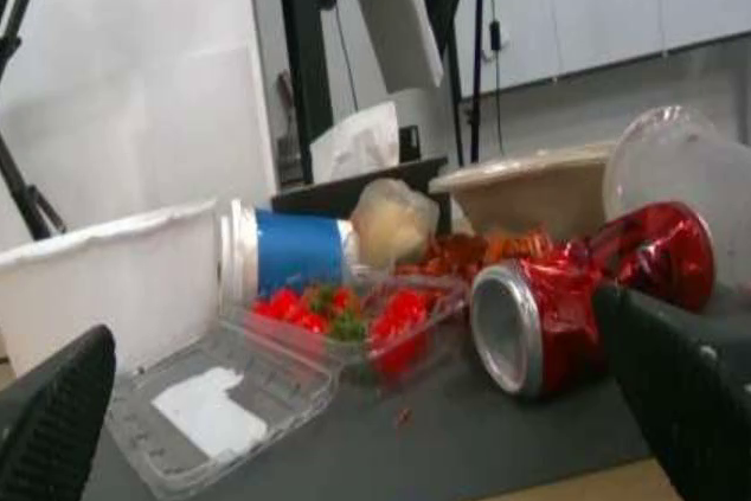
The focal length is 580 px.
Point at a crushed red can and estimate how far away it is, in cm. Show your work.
Location: (536, 334)
Edge pixels: (477, 347), (712, 255)
Size in the image = sqrt((712 - 477)**2 + (347 - 255)**2) = 252 px
True size ~ 13.0 cm
Depth = focal length * true size / size in the image = 580 * 13.0 / 252 = 29.9 cm
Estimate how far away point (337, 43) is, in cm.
267.8
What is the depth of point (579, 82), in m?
2.95
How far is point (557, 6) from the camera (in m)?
2.59
